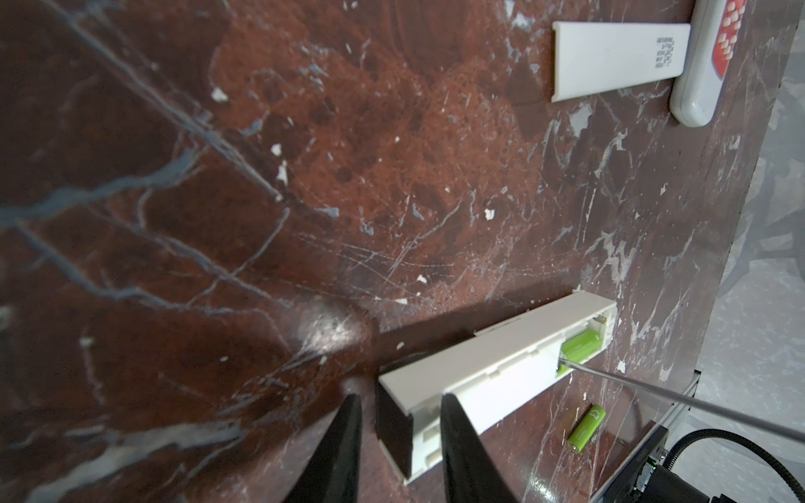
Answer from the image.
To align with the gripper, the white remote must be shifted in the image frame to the left.
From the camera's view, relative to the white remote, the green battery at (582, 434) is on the left.
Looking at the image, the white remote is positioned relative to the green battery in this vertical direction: up.
